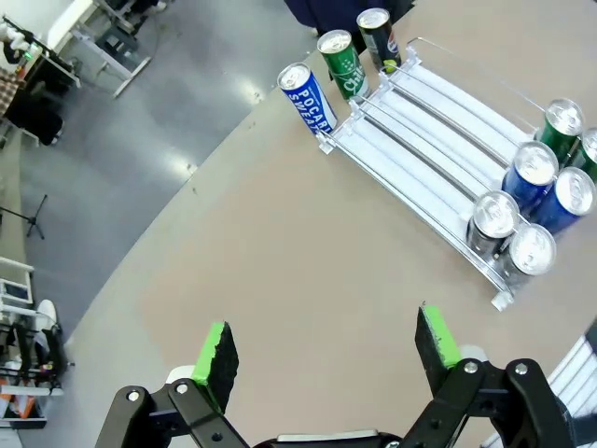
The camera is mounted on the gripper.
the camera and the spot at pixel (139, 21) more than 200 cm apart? Yes
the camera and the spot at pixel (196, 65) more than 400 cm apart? No
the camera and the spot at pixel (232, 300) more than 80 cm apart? No
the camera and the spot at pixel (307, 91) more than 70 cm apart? No
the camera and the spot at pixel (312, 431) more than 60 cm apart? No
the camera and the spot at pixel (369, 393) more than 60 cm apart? No
